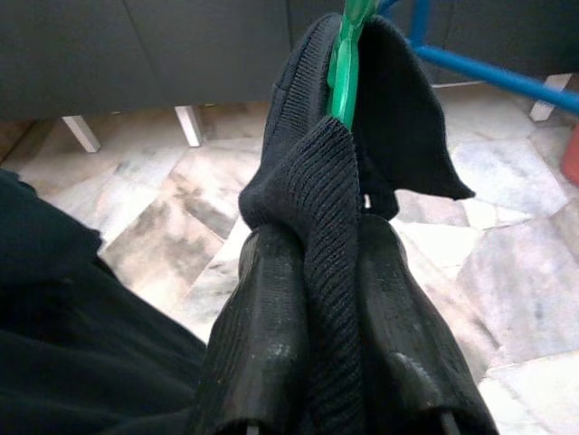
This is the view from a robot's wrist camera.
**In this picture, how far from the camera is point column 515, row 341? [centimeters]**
75.1 cm

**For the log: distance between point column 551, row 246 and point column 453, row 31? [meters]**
0.572 m

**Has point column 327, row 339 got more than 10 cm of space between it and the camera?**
no

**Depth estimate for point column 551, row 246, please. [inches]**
34.6 in

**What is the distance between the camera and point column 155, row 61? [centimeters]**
95.5 cm

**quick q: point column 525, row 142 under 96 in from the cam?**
yes

